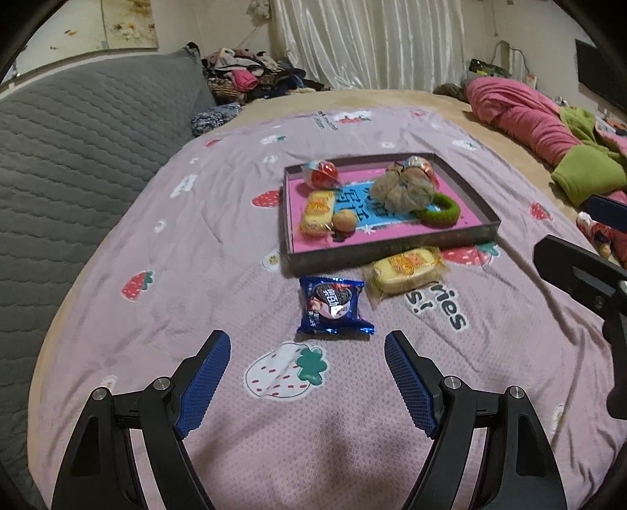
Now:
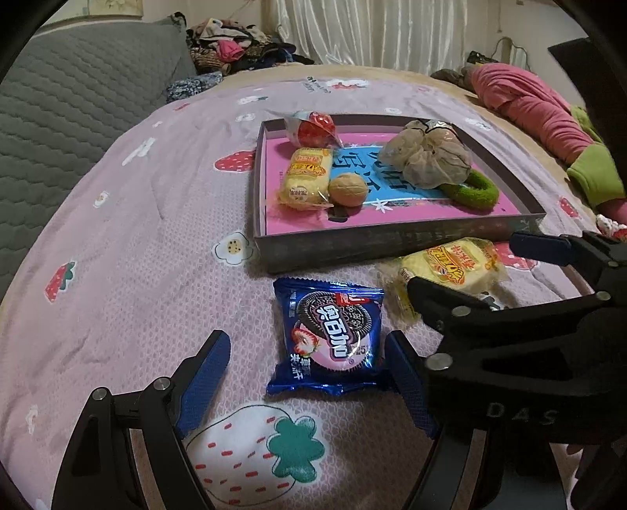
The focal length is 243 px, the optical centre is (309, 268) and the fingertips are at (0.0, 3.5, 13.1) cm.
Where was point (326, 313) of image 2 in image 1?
[328, 292]
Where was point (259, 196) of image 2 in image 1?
[287, 226]
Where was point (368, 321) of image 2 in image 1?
[350, 295]
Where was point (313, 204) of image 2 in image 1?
[322, 232]
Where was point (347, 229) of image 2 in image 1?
[343, 247]
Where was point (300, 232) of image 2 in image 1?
[314, 250]
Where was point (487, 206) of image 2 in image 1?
[448, 222]
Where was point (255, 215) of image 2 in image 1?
[286, 239]
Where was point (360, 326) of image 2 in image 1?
[345, 298]
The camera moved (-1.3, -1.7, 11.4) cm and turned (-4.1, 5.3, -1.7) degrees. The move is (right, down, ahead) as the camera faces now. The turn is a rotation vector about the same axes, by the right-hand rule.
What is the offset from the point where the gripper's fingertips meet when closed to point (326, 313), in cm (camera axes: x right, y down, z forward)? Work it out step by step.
Match in image 1: (328, 292)
Lens distortion: small
Corrected for the turn = (328, 292) rotated by (4.1, -5.3, 1.7) degrees = (305, 275)
Disparity in y = 275 − 313 = -38 px
Pixels from centre = 275 − 268 = 7 px
Depth = (focal length × move down − pixels from centre × move ahead) ÷ disparity = (243 × (-1.7) − 7 × 11.4) ÷ (-38) = (-413.1 − 79.8) ÷ (-38) = -492.9 ÷ (-38) = 13.0 cm
Right of the camera = (x − centre x) × depth ÷ focal length = (326 − 309) × 13.0 ÷ 243 = 0.9 cm
Down from the camera = (y − centre y) × depth ÷ focal length = (313 − 268) × 13.0 ÷ 243 = 2.4 cm
From the fingertips = (right, down, depth) − fingertips = (0.9, 2.4, 13.0) − (0.0, 3.5, 13.1) = (0.9, -1.1, -0.1) cm
Between the fingers? maybe
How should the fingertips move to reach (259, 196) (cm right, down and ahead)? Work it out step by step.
Match in image 1: (287, 226)
Lens distortion: too large to triangulate
Depth ≈ 19.3 cm
Right of the camera ≈ -4.2 cm
Down from the camera ≈ -6.0 cm
From the fingertips = (right, down, depth) − fingertips = (-4.2, -6.0, 19.3) − (0.0, 3.5, 13.1) = (-4.2, -9.5, 6.2) cm
Between the fingers? no
